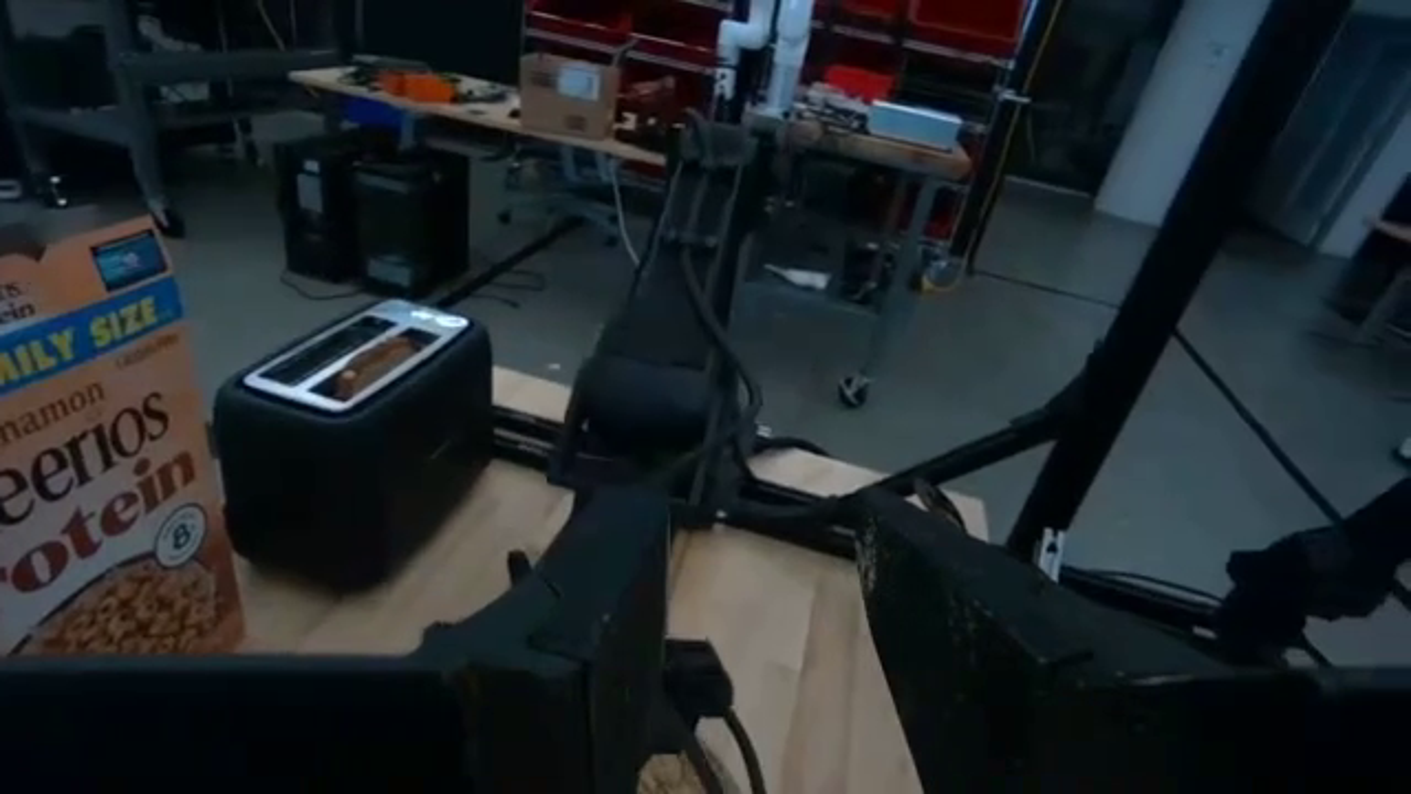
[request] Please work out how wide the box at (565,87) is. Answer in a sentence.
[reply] My estimate is 0.37 meters.
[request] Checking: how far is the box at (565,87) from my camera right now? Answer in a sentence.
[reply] The depth is 2.76 meters.
